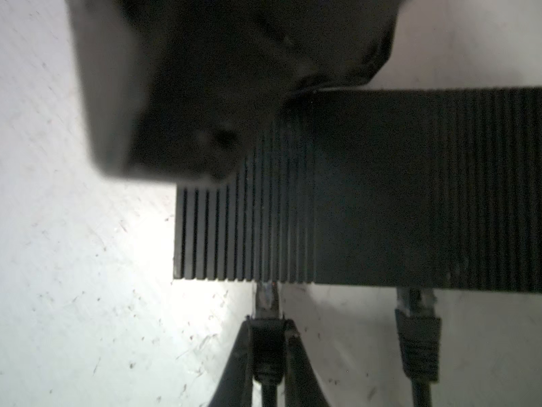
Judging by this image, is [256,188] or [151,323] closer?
[256,188]

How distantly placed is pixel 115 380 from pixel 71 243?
2.60 inches

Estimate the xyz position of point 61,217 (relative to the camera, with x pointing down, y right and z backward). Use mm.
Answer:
(7, -106, -114)

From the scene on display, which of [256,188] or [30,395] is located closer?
[256,188]

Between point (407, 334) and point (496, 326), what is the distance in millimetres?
48

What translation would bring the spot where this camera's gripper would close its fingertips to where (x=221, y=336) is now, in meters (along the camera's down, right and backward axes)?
(0.009, -0.021, -0.013)

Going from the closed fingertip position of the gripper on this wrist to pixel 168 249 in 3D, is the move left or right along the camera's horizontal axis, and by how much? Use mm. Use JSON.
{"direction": "left", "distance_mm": 47}

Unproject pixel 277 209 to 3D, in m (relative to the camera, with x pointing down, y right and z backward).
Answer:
(0.002, 0.002, -0.078)

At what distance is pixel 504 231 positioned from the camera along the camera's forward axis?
77 mm

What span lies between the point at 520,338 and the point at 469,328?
0.069ft

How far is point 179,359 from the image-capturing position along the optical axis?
108mm

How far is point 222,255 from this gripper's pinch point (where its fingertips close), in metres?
0.04

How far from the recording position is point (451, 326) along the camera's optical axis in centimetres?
10.2

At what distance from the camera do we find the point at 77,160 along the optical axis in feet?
0.37

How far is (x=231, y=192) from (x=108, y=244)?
7.8 centimetres

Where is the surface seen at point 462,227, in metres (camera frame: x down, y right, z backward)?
(0.008, 0.064, -0.077)

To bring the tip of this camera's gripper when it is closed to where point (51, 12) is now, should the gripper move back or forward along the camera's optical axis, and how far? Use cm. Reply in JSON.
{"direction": "forward", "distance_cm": 2.2}

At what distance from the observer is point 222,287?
10.8 cm

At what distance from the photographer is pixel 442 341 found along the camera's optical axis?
102 millimetres

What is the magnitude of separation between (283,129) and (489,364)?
0.13m

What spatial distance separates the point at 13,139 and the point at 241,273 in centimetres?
14.1

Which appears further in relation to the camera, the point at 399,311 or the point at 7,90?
the point at 7,90

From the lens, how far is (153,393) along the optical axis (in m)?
0.11

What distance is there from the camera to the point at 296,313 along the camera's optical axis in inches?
4.16

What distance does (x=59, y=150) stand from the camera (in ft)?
0.38
